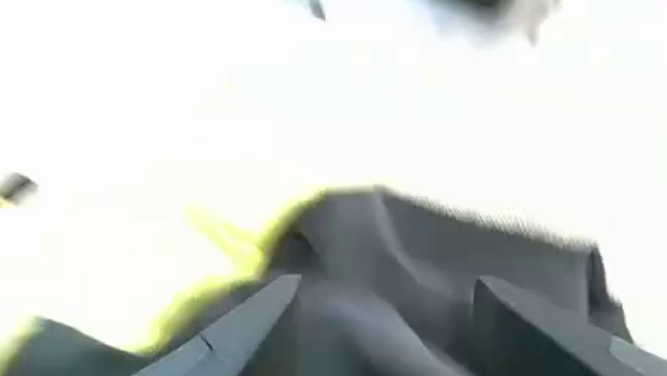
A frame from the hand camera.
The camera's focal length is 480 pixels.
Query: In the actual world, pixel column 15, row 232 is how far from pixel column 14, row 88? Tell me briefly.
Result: Around 20.3 cm.
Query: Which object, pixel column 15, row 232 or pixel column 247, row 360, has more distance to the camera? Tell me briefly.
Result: Pixel column 15, row 232 sits farther back.
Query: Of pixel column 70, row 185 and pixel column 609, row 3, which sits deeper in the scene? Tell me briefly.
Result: I'd go with pixel column 609, row 3.
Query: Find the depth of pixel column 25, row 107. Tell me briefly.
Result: 51.5 cm, roughly.
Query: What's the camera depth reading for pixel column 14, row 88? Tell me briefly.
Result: Looks like 53.5 cm.
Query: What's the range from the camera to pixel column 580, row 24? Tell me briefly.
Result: 297.8 cm, roughly.
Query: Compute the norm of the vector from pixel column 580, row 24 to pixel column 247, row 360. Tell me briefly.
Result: Around 345.7 cm, point to point.
